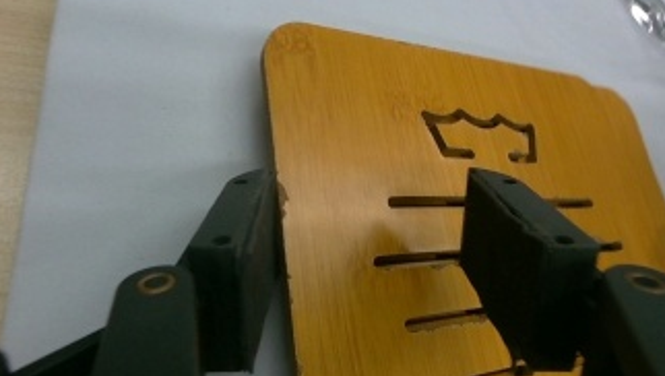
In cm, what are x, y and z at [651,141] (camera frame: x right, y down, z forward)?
(14.9, -2.2, 20.7)

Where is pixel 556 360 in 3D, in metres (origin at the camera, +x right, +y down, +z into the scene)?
(0.037, 0.029, 0.075)

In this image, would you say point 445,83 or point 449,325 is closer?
point 449,325

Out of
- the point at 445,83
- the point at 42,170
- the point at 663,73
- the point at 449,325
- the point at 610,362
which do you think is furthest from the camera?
the point at 663,73

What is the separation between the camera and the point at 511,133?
0.16 m

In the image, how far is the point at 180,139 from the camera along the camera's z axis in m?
0.12

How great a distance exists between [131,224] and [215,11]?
2.70 inches

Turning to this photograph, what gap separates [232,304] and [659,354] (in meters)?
0.06

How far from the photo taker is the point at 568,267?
0.07 m

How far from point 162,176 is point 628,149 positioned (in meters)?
0.18

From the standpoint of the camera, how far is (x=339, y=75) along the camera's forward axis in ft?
0.44

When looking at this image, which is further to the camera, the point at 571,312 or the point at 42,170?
the point at 42,170

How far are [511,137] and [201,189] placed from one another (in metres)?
0.11

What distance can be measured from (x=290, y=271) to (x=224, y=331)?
2.7 cm

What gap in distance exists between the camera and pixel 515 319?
0.08 meters

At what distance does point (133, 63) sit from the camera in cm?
11.6

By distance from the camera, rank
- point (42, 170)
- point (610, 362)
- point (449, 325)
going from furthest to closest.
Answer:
1. point (449, 325)
2. point (42, 170)
3. point (610, 362)

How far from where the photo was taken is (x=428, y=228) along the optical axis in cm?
12.9

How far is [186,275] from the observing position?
2.65 inches

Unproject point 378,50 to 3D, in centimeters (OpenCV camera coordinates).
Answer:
(1.5, -4.5, 14.4)

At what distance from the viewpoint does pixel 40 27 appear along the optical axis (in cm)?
12.6

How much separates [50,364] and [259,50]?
9.9 centimetres

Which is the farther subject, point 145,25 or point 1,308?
point 145,25
